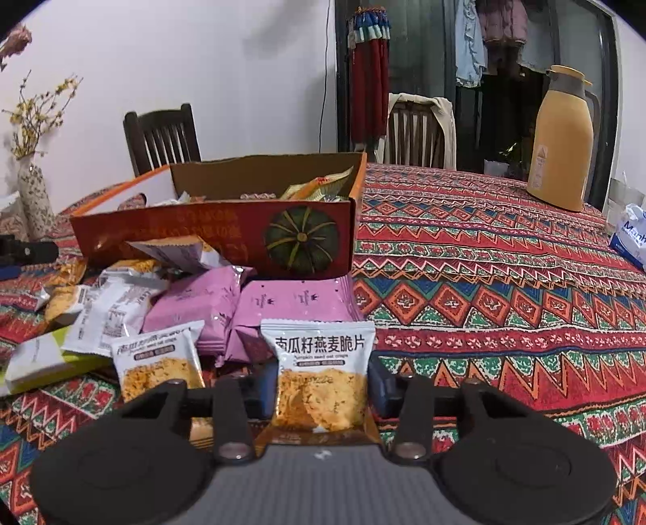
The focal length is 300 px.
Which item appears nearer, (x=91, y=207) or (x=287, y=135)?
(x=91, y=207)

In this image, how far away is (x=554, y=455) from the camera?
0.04 meters

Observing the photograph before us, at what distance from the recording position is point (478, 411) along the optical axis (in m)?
0.07

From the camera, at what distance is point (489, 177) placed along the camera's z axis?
0.61m

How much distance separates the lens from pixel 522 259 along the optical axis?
27.5cm

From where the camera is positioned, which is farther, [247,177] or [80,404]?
[247,177]

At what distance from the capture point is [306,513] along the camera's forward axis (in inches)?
1.56

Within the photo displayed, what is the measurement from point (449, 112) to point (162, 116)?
4.548ft

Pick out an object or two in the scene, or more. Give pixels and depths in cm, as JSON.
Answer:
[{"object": "pink packets", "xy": [290, 303], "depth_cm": 19.1}, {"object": "matching crisp packet", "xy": [157, 359], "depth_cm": 14.2}, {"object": "orange cardboard box", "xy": [226, 238], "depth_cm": 23.1}, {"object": "white-and-orange oat crisp packet", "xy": [321, 371], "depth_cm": 12.3}]

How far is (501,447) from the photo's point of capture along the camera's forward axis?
0.05 metres

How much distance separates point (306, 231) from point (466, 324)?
0.443ft

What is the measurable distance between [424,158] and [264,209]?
60.69 inches

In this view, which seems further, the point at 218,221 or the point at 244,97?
the point at 244,97

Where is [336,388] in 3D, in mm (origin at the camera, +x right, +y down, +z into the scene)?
(5, 39, 118)

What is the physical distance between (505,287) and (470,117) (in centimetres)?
330.1

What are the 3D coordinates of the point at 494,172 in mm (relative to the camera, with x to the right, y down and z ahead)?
(2076, -1449, 3023)

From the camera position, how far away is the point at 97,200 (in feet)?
0.95

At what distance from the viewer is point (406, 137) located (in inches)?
55.87
